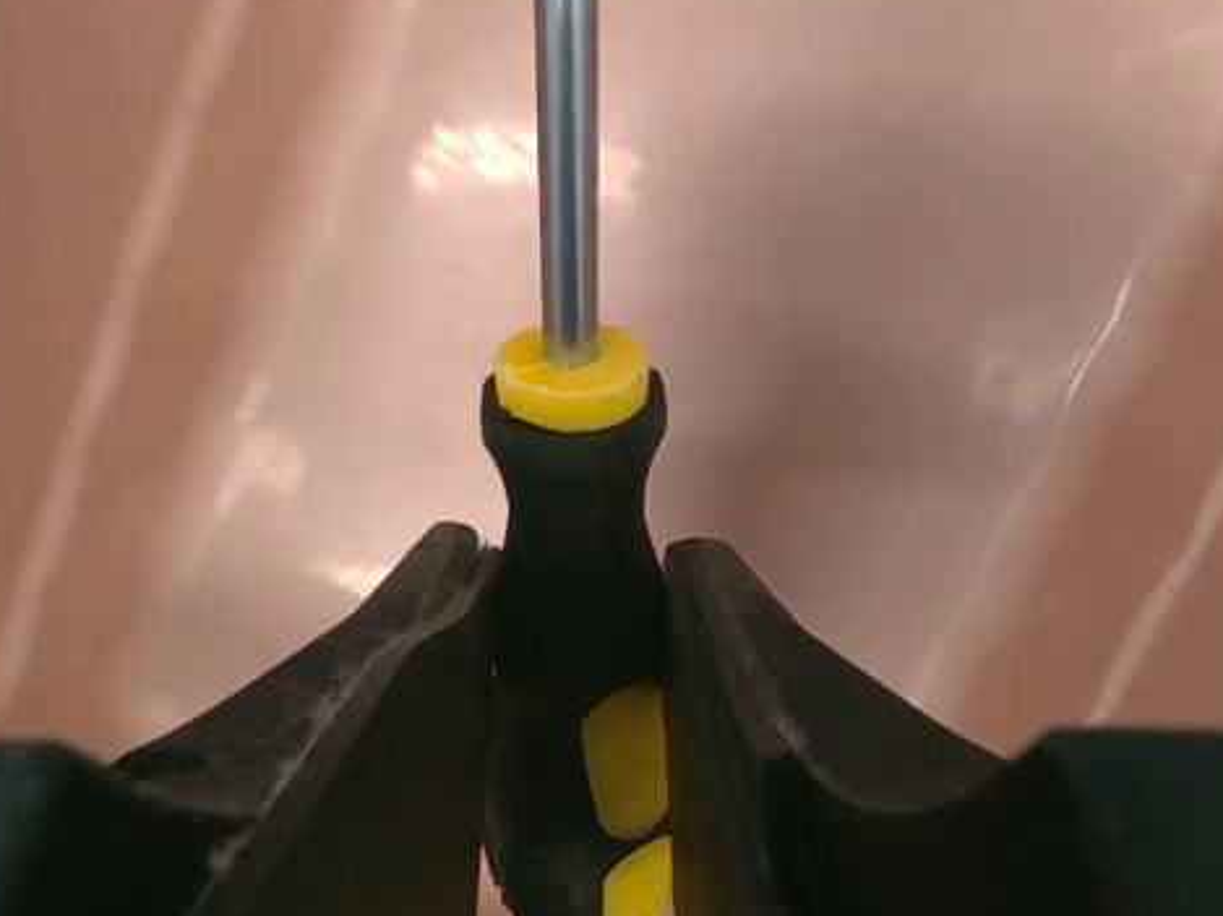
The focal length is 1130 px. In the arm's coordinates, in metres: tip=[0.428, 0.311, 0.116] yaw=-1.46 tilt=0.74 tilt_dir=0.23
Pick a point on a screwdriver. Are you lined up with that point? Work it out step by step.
Screwdriver: pixel (574, 387)
Going straight down, the gripper lands at: (582, 558)
Error right in the image ≈ 0.002 m
Error up in the image ≈ 0.026 m
Image right, in the arm's axes = (cos(yaw), sin(yaw)) = (cos(-1.46), sin(-1.46)) = (0.111, -0.994)
Image up, in the arm's axes = (-sin(yaw), cos(yaw)) = (0.994, 0.111)
Move = error right × image right + error up × image up = 0.002 × (0.111, -0.994) + 0.026 × (0.994, 0.111) = (0.026, 0.001) m
Target = tip + move = (0.428, 0.311) + (0.026, 0.001) = (0.454, 0.312) m
Length of the move = √(0.026² + 0.001²) = 0.026 m
Lined up (within 0.02 m)? 0.026 ≥ 0.02, so no
